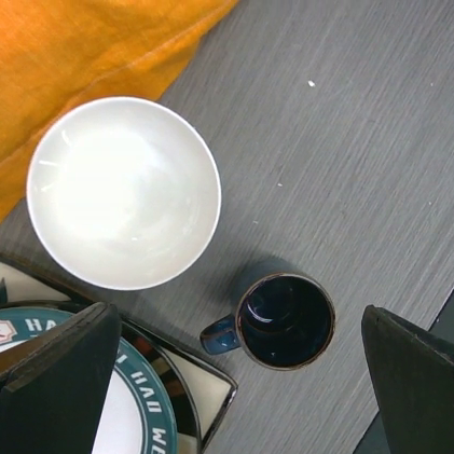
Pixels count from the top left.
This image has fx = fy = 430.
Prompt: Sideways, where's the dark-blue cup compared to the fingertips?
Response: About 1.2 in right, I think.

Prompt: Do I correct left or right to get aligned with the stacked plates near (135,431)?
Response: Left, judging by the image.

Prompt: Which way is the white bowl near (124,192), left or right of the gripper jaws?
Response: Going by the photo, left.

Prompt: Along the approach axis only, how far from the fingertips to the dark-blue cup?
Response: Estimated 3.5 in.

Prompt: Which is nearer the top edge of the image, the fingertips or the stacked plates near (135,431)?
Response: The fingertips are nearer the top of the image than the stacked plates near (135,431).

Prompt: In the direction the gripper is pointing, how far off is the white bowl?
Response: About 6.1 in along the axis.

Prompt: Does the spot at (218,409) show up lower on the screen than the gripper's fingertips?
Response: Yes.

